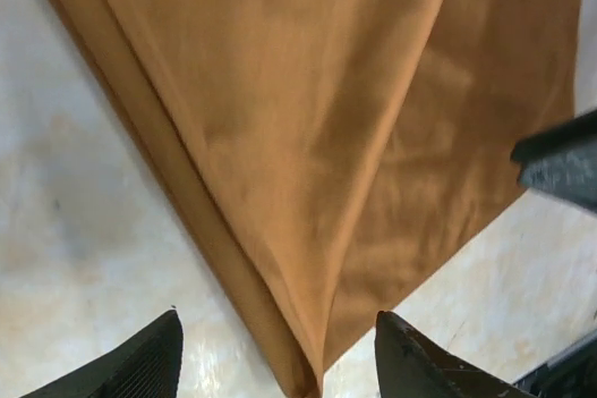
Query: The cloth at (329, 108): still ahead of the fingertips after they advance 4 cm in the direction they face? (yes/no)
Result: Yes.
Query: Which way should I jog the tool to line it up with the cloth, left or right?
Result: right
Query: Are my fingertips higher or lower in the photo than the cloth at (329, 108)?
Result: Lower.
